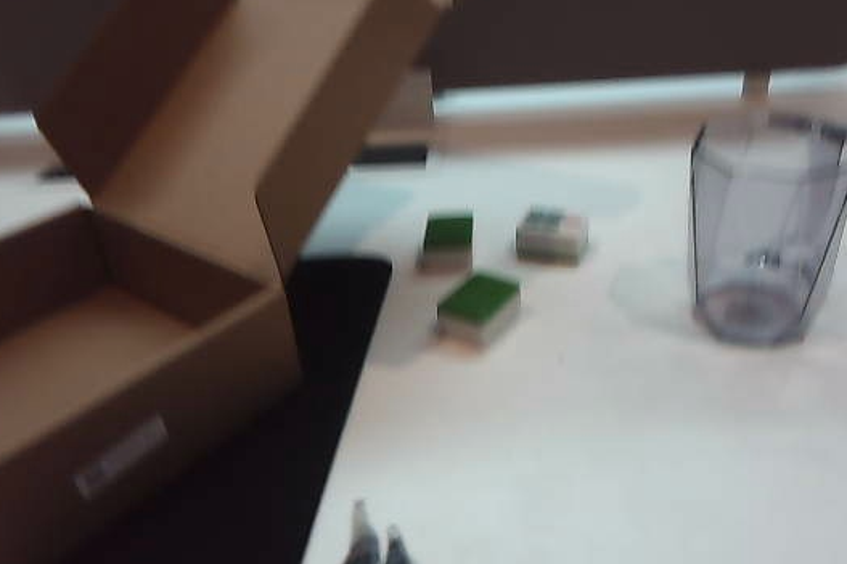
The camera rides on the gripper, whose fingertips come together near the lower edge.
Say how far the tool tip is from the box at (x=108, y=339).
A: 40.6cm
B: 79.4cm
A
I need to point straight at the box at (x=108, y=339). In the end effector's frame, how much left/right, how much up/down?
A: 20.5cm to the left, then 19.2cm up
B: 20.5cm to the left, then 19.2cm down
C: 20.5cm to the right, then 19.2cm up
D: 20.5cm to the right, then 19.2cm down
B
